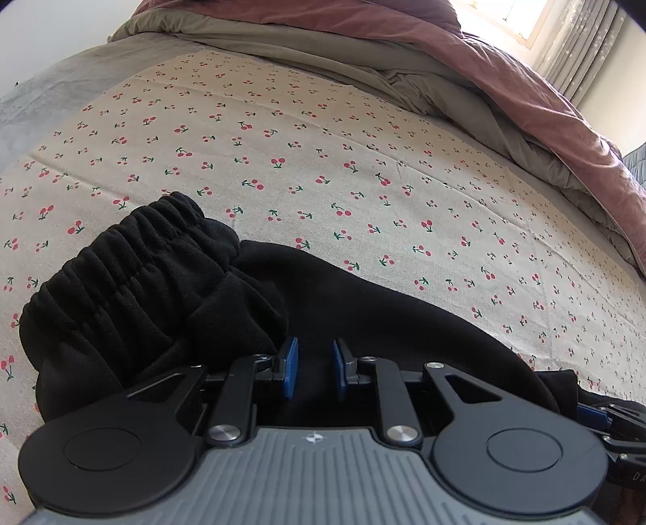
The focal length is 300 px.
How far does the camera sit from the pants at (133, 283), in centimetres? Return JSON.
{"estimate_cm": 10.5}
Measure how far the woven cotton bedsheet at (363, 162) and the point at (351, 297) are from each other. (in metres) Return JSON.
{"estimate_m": 0.196}
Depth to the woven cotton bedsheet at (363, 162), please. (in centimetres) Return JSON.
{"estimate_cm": 29.9}
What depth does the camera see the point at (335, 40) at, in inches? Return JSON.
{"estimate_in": 16.3}
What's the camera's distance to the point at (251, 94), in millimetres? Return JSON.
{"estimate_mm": 328}
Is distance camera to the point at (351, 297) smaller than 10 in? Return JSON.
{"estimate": true}
